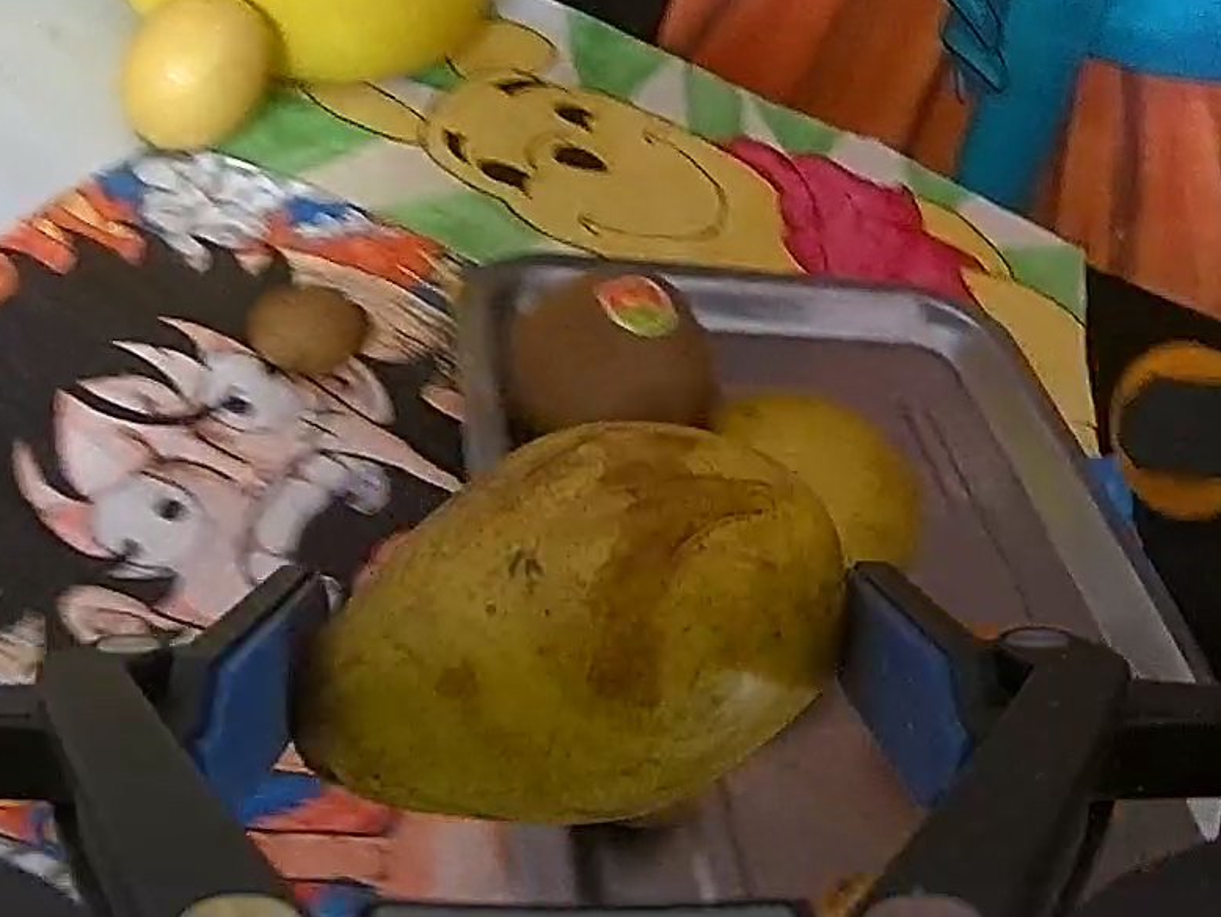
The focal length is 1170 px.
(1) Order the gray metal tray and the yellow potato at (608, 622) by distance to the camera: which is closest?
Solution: The yellow potato.
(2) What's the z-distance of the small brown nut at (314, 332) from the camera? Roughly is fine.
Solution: 320mm.
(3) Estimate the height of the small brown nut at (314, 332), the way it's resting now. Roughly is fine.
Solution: 22mm.
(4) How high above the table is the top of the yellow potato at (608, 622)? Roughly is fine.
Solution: 130mm.
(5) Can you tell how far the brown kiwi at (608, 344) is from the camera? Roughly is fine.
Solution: 313mm.
